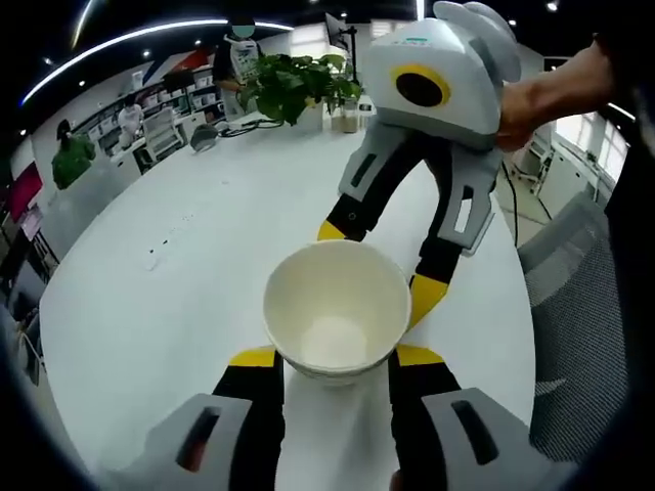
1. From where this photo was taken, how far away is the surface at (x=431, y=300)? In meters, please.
Depth: 0.120 m.
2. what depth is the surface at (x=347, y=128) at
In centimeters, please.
65.5 cm from the camera.
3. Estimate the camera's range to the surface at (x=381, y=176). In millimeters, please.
That's 145 mm.
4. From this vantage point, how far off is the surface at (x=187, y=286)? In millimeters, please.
I'd estimate 249 mm.
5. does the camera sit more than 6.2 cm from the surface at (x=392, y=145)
yes
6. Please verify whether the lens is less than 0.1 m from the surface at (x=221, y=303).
no
